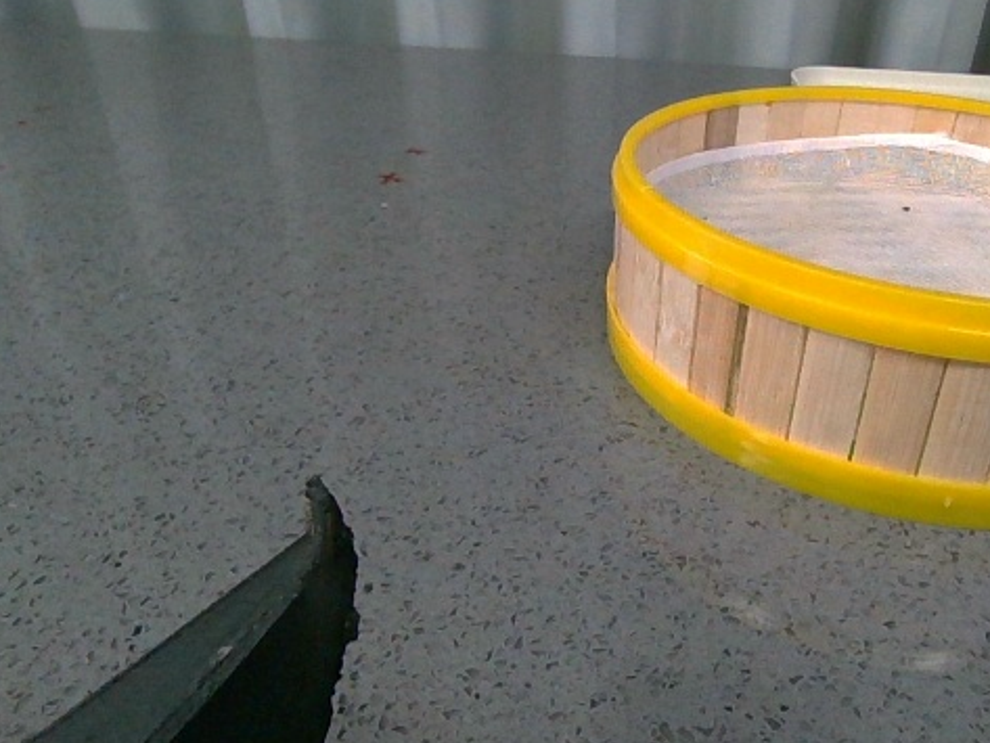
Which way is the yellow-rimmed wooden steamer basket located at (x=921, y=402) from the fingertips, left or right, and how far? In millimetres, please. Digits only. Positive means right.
+68

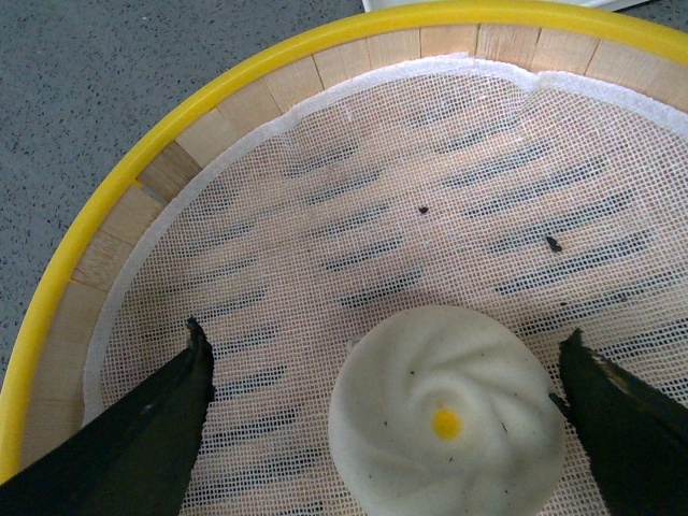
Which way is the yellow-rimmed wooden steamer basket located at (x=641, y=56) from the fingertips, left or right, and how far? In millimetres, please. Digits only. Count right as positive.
+69

